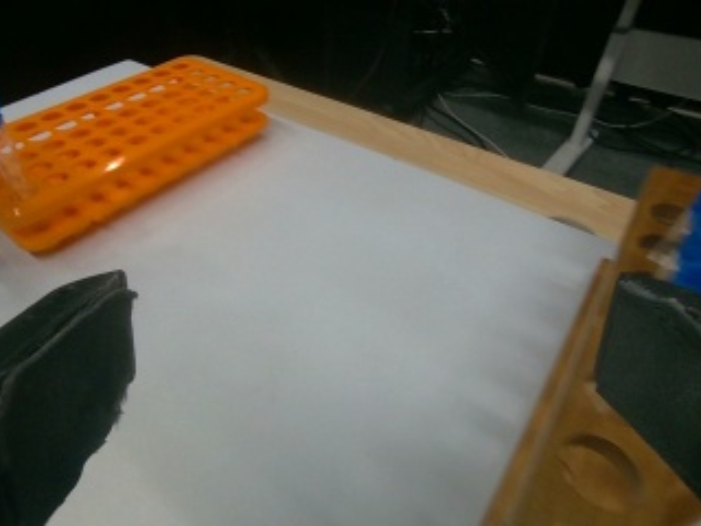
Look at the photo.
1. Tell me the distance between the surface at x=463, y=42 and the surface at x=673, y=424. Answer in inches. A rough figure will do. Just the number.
82
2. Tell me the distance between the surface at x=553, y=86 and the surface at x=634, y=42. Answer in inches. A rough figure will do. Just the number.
24
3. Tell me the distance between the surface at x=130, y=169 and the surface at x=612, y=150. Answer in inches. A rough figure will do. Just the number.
67
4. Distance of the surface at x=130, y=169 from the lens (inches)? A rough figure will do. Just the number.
13
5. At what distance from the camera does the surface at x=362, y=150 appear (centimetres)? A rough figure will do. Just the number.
44
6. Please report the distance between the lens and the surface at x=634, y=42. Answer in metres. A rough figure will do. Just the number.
1.41
